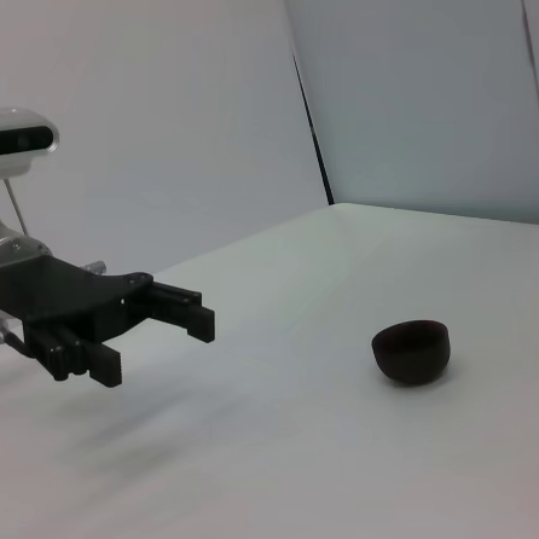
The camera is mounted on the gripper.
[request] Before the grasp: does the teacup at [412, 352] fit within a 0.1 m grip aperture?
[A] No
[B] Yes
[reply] [B] Yes
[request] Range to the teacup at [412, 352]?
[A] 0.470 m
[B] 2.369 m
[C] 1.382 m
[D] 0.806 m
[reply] [A] 0.470 m
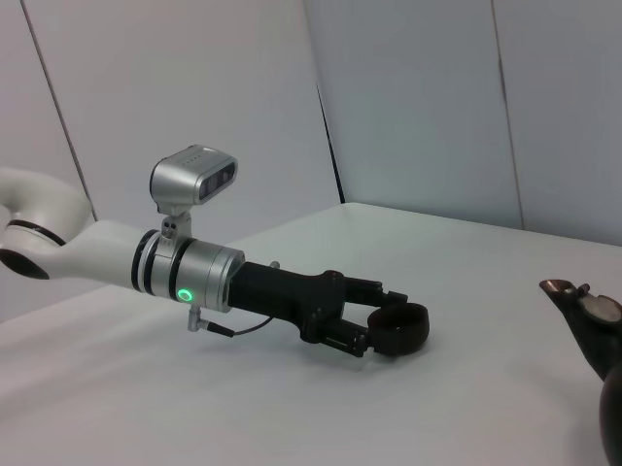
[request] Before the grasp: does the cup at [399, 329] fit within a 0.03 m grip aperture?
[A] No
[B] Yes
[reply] [A] No
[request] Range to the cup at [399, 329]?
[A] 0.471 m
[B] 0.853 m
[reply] [A] 0.471 m
